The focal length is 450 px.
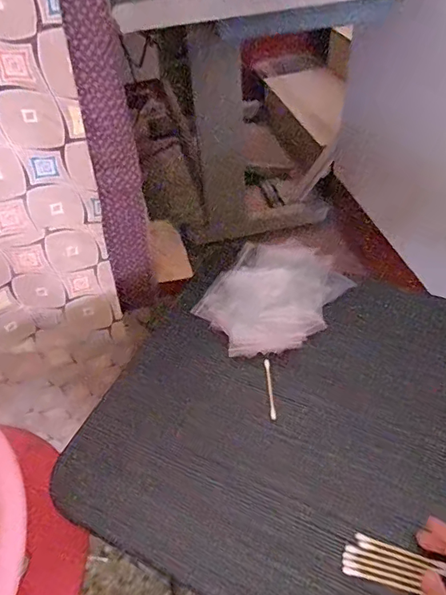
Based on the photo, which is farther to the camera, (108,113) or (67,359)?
(67,359)

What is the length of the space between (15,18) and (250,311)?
35.8cm

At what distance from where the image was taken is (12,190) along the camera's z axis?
0.491 m

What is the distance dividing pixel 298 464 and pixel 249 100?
178.4cm

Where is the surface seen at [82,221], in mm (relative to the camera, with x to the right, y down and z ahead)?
(-169, -91, 540)

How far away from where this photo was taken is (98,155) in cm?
49.4

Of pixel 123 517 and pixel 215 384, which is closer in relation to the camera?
pixel 123 517

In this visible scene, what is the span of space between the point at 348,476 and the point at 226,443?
120 millimetres

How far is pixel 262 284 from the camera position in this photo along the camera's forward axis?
550 millimetres

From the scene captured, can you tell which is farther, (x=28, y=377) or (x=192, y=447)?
(x=28, y=377)

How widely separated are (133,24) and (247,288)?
45.0cm

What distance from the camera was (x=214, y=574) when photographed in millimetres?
384

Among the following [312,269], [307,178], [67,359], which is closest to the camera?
[312,269]

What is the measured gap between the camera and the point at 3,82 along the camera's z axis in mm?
419

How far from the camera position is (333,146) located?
1291mm

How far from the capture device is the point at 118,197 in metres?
0.543

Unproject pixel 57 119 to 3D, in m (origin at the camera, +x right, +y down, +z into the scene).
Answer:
(-0.164, -0.176, 0.448)

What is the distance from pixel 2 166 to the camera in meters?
0.471

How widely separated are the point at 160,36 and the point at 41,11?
408 millimetres

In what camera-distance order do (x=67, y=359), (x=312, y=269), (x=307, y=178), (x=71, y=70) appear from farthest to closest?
1. (x=307, y=178)
2. (x=67, y=359)
3. (x=312, y=269)
4. (x=71, y=70)

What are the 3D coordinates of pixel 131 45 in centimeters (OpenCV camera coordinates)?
(-14.4, -39.4, 70.6)

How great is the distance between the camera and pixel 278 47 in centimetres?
177.8

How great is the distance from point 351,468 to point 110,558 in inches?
22.88
